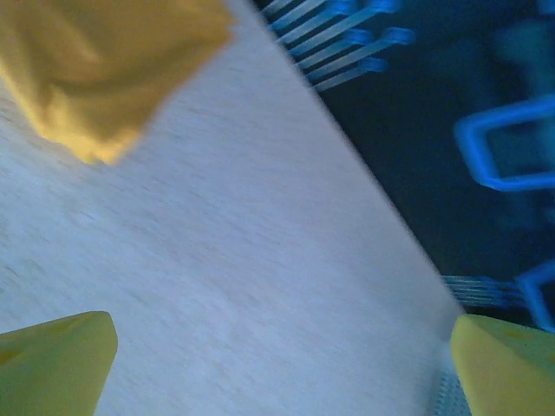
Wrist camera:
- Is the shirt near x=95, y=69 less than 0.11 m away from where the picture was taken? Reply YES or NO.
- NO
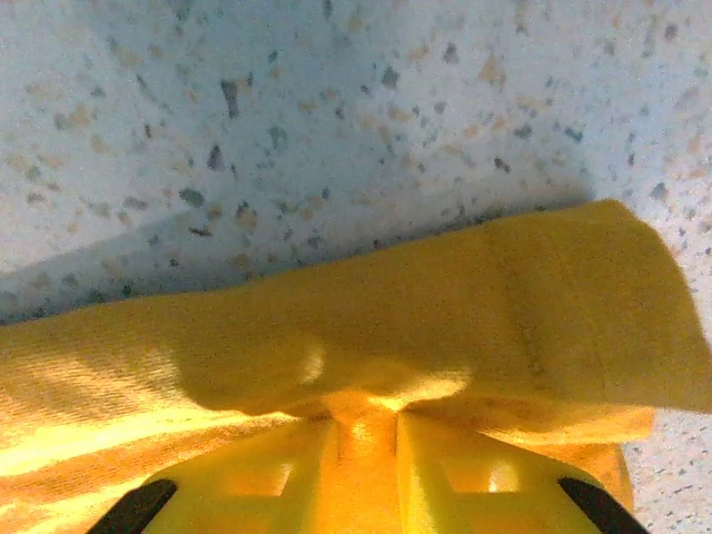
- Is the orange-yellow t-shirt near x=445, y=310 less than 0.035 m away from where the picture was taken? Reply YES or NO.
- NO
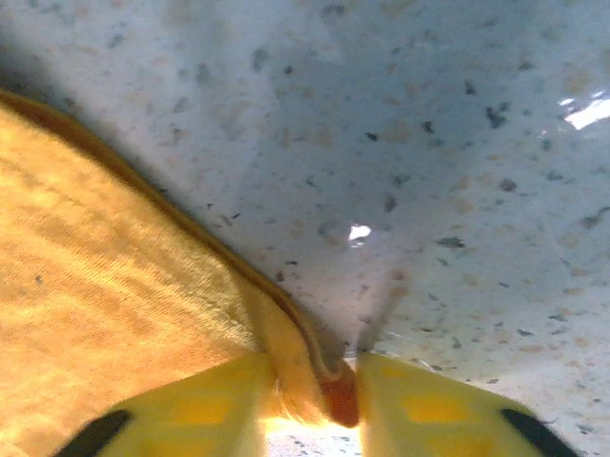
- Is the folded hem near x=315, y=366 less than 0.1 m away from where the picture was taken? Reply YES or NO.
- YES
